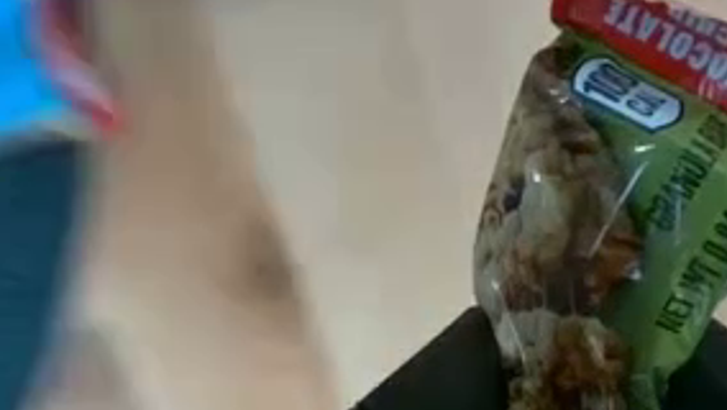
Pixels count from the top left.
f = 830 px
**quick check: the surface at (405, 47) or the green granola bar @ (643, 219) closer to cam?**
green granola bar @ (643, 219)

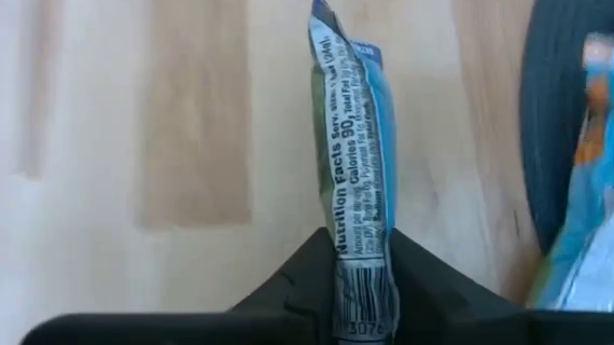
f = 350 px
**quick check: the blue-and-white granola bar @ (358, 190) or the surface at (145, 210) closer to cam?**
blue-and-white granola bar @ (358, 190)

